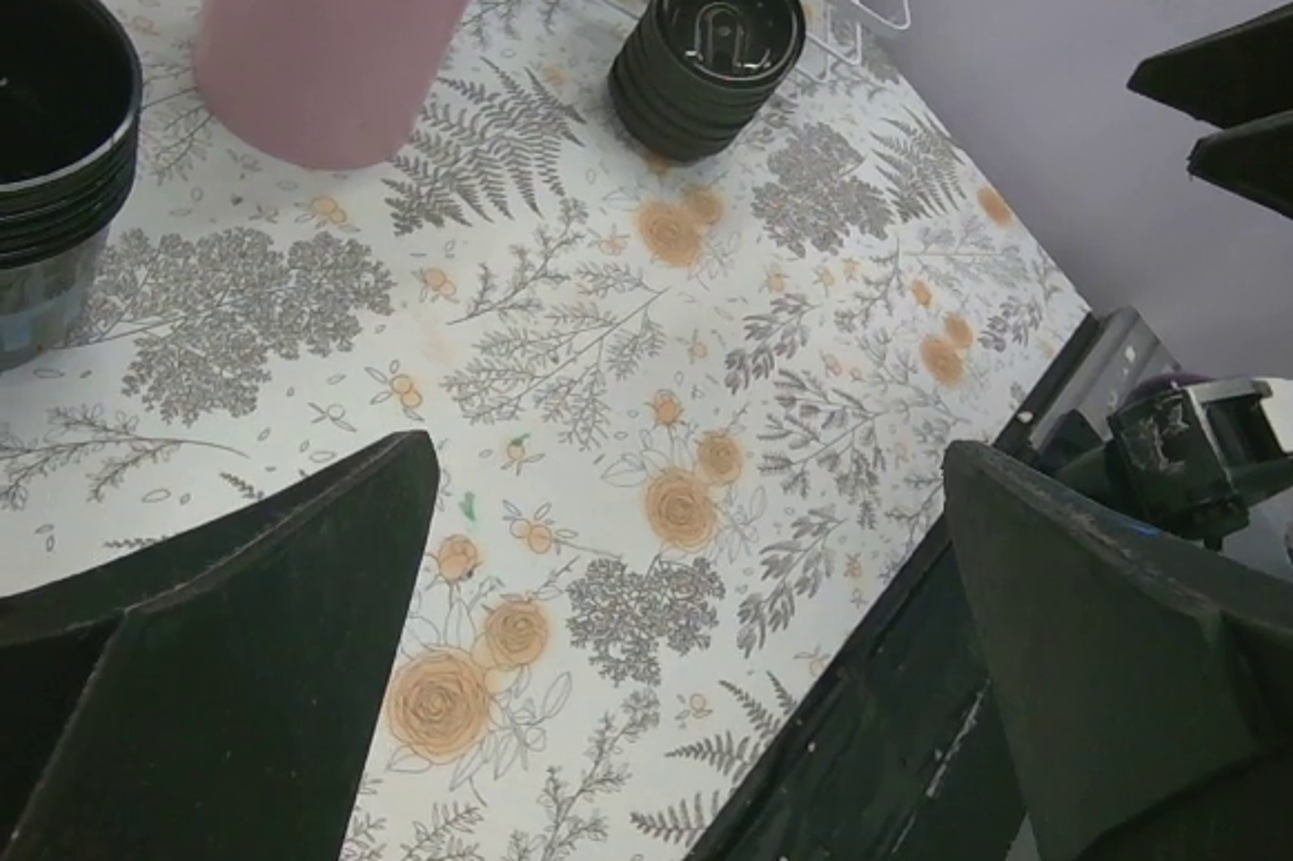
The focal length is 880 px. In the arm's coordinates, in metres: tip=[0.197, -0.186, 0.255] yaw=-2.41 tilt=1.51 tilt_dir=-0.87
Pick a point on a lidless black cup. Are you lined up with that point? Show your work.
Lidless black cup: pixel (72, 81)
Going straight down, the gripper lands at: (345, 720)
Offset right in the picture ≈ -0.143 m
Offset up in the picture ≈ 0.146 m
Picture right, in the arm's axes = (cos(yaw), sin(yaw)) = (cos(-2.41), sin(-2.41)) = (-0.744, -0.668)
Picture up, in the arm's axes = (-sin(yaw), cos(yaw)) = (0.668, -0.744)
Move = offset right × picture right + offset up × picture up = -0.143 × (-0.744, -0.668) + 0.146 × (0.668, -0.744) = (0.204, -0.013) m
New position = tip + move = (0.197, -0.186) + (0.204, -0.013) = (0.401, -0.199) m
Length of the move = √(0.204² + (-0.013)²) = 0.204 m
Lined up (within 0.02 m)? 0.204 ≥ 0.02, so no
